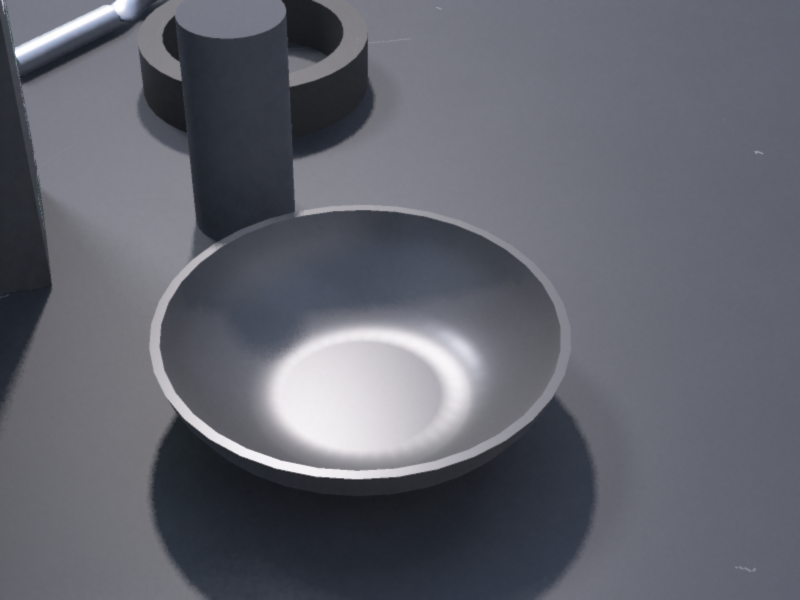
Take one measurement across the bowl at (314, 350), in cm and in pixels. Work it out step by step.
Real size ≈ 12.4 cm
Endpoints: (150, 350), (570, 350)
Size in pixels = 570 - 150 = 420 px
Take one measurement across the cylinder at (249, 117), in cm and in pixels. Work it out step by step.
Real size ≈ 3.6 cm
Endpoints: (186, 121), (290, 116)
Size in pixels = sqrt((290 - 186)^2 + (121 - 116)^2) = 104 px
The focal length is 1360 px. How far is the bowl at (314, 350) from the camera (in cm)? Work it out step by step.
Distance = focal length * real size / size in pixels = 1360 * 12.4 / 420 = 40.2 cm
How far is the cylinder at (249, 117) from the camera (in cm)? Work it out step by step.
Distance = focal length * real size / size in pixels = 1360 * 3.6 / 104 = 47.1 cm
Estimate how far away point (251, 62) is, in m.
0.45
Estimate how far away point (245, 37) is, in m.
0.44
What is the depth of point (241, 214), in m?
0.49
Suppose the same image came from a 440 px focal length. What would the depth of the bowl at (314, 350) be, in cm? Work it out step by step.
Distance = focal length * real size / size in pixels = 440 * 12.4 / 420 = 13.0 cm
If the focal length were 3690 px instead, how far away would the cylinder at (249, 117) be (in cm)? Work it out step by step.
Distance = focal length * real size / size in pixels = 3690 * 3.6 / 104 = 127.7 cm
